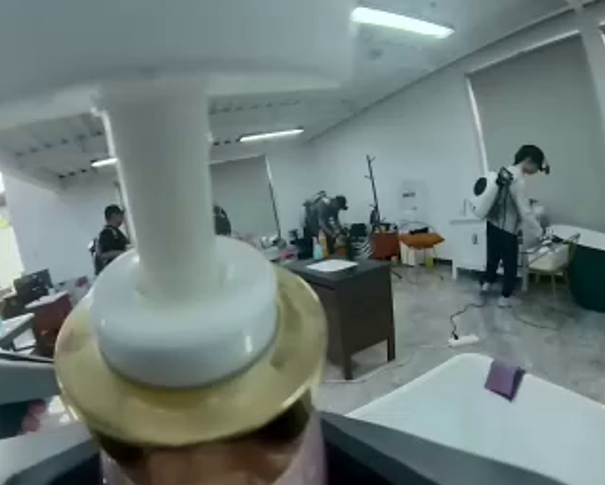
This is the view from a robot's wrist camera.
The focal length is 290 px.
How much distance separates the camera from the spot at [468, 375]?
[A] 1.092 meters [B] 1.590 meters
[A]
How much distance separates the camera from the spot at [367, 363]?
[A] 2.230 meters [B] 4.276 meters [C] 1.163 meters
[A]
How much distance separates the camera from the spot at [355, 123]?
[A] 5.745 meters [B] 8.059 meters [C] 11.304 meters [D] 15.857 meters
[A]
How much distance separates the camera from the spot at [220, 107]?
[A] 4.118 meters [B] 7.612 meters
[A]
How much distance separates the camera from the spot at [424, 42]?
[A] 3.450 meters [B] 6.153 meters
[A]
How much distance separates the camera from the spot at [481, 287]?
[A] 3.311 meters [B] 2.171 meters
[A]
